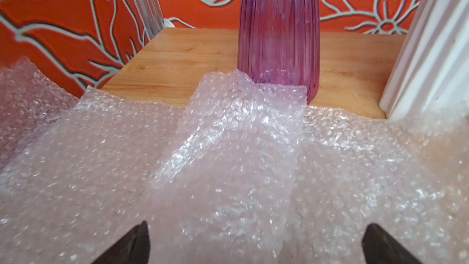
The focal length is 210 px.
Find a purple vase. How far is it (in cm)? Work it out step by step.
Position in the image: (278, 29)
Endpoints: (239, 15), (319, 16)
Span in pixels = sqrt((319 - 239)**2 + (16 - 15)**2) = 80 px
Actual span ~ 7.7 cm
Distance = focal length * actual span / span in pixels = 210 * 7.7 / 80 = 20.2 cm
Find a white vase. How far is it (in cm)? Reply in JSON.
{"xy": [468, 29], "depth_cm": 16.5}
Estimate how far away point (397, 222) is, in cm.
15.8
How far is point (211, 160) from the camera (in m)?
0.17
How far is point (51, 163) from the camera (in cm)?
21.1
